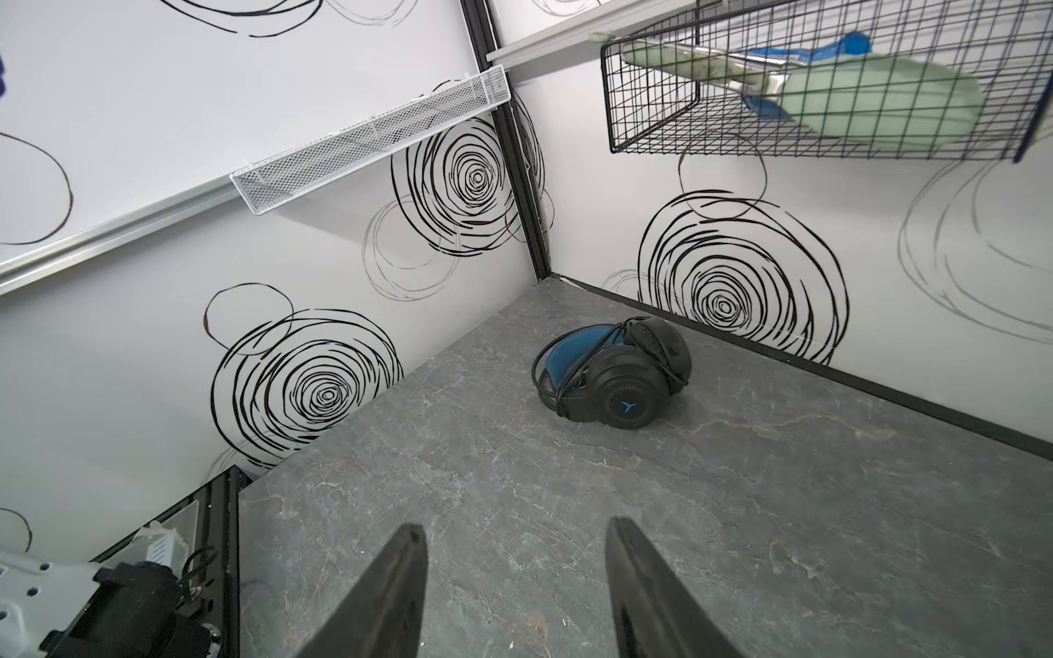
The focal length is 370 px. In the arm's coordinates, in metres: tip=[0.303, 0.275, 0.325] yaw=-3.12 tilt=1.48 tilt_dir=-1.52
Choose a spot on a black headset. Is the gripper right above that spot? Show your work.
Black headset: at (612, 370)
Spot straight below the gripper: below the picture
Offset right in the picture ≈ 0.067 m
Offset up in the picture ≈ 0.293 m
Picture right, in the arm's axes = (cos(yaw), sin(yaw)) = (cos(-3.12), sin(-3.12)) = (-1.000, -0.022)
Picture up, in the arm's axes = (-sin(yaw), cos(yaw)) = (0.022, -1.000)
Move = offset right × picture right + offset up × picture up = 0.067 × (-1.000, -0.022) + 0.293 × (0.022, -1.000) = (-0.061, -0.294) m
Goal = tip + move = (0.303, 0.275) + (-0.061, -0.294) = (0.242, -0.019) m
Distance to move = √((-0.061)² + (-0.294)²) = 0.300 m
Lined up (within 0.02 m)? 0.300 ≥ 0.02, so no
